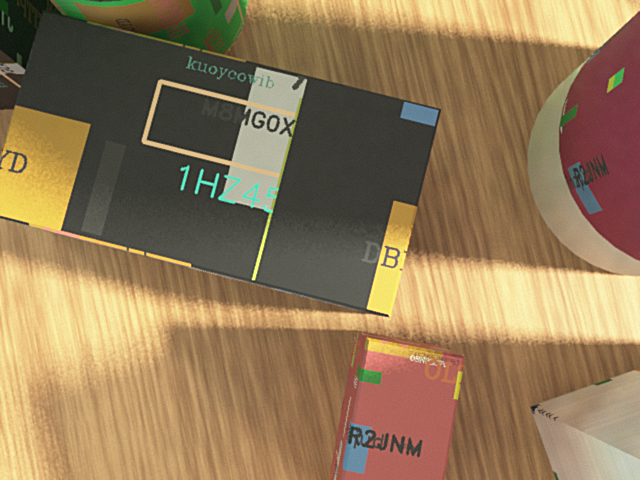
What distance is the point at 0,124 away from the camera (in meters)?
0.303

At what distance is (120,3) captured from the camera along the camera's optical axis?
0.727 feet

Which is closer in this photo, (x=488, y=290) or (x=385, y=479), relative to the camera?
(x=385, y=479)

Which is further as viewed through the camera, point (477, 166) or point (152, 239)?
point (477, 166)

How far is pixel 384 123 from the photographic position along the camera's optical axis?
22.8 centimetres

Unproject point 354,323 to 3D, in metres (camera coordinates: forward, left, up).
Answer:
(0.297, -0.013, -0.032)

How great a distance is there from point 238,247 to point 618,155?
110 mm

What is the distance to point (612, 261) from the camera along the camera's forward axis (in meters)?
0.278

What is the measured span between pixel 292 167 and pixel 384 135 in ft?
0.094

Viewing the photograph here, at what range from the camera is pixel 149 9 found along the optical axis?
230 millimetres

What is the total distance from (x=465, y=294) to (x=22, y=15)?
0.608ft

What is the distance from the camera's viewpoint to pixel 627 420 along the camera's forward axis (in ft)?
0.755

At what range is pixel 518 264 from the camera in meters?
0.299

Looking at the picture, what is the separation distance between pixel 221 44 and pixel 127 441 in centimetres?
15.4

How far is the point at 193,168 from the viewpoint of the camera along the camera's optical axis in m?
0.227

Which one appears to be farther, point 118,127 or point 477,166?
point 477,166

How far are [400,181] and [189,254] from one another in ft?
0.214

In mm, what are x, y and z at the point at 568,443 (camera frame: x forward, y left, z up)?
(255, -82, -67)

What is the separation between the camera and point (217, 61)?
23.0cm

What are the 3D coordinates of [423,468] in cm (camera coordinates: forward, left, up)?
(22.2, -3.0, -6.6)

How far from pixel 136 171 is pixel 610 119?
13.6cm
